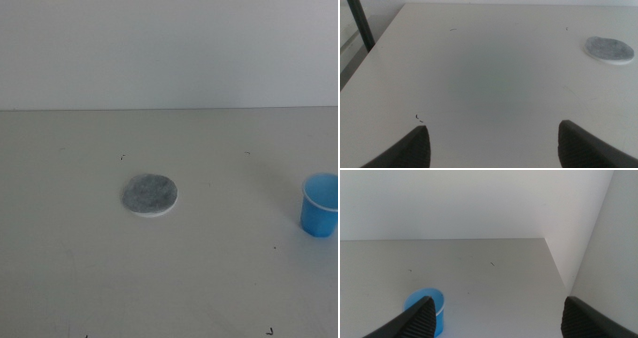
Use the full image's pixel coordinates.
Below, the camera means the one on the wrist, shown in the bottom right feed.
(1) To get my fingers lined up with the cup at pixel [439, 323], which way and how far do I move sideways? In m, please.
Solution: Left by 0.097m.
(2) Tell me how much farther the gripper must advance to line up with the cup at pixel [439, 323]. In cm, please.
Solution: 21.7cm.
